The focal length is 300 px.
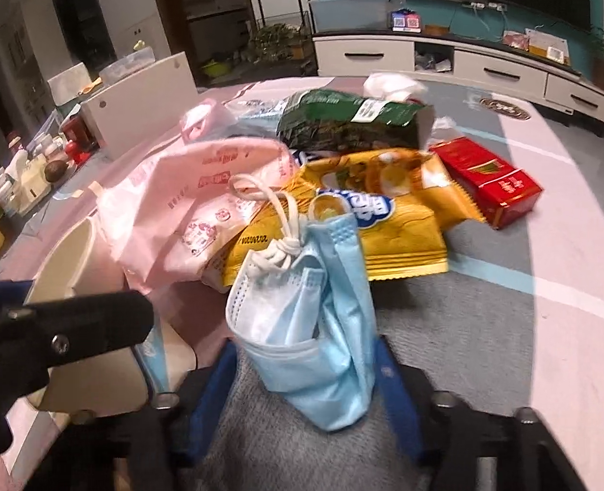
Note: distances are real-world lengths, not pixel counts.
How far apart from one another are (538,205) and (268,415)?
0.246 m

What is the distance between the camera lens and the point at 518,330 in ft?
0.404

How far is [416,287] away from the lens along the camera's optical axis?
0.509ft

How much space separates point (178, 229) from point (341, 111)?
12.3cm

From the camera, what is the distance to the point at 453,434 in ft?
0.186

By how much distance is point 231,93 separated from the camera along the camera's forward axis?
0.499 meters

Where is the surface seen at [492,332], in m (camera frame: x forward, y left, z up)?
(0.126, -0.100, -0.044)

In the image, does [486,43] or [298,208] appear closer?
[298,208]

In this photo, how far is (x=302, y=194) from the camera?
0.126 metres

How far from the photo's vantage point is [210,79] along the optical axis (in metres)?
2.644

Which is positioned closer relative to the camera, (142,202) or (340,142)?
(142,202)

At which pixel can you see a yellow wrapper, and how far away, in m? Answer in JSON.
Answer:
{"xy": [383, 224], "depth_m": 0.119}

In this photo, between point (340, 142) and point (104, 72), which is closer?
point (340, 142)

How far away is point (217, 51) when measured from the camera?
2.750m

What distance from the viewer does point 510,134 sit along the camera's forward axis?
270 mm

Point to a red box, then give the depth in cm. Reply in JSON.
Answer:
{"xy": [489, 180], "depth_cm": 17.9}

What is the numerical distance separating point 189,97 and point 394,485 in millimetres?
544

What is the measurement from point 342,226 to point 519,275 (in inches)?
5.01

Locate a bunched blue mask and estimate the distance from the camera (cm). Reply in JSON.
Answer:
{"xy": [310, 320], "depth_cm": 11.1}

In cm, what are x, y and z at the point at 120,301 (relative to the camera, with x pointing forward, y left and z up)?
(7.6, 5.5, -1.6)
